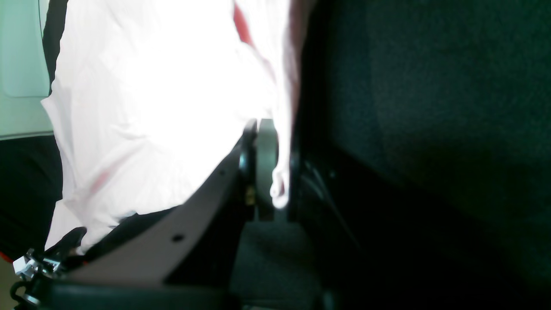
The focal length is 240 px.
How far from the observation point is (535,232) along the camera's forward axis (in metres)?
0.087

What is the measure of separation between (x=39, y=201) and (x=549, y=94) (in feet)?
2.745

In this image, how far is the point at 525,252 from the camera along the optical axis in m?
0.089

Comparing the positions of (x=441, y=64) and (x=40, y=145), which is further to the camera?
(x=40, y=145)

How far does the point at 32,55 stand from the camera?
0.537m

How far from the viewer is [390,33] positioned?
0.350 ft

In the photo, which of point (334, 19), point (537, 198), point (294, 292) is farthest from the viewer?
point (294, 292)

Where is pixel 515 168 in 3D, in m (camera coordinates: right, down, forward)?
(0.091, 0.005, 0.088)

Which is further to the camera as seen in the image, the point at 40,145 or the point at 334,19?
the point at 40,145

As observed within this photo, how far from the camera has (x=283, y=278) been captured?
17.3cm

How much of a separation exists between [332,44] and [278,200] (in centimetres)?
8.7

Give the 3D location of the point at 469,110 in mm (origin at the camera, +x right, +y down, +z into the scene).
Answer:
(78, -18, 94)

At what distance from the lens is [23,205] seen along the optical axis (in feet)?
1.787

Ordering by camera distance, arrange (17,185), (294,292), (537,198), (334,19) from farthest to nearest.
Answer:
(17,185) > (294,292) > (334,19) > (537,198)

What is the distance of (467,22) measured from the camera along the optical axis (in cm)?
9.0

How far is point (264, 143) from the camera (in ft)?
0.312

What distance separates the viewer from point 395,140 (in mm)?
112

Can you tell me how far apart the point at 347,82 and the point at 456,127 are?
0.052 m

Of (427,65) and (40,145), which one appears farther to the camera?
(40,145)

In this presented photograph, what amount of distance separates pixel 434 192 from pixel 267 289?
142 mm

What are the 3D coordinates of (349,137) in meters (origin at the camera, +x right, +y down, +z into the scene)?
(0.039, -0.009, 0.126)

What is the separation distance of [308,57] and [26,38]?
738mm
